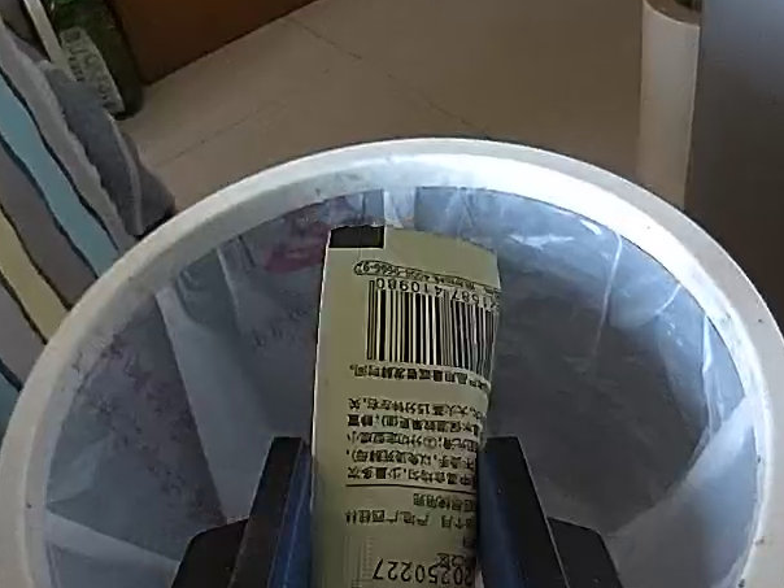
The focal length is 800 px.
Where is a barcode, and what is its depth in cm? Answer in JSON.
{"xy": [410, 322], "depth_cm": 12.8}
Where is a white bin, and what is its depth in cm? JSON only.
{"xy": [649, 399], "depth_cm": 29.1}
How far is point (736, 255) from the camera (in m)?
0.64
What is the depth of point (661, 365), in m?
0.27
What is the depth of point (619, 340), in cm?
29.3
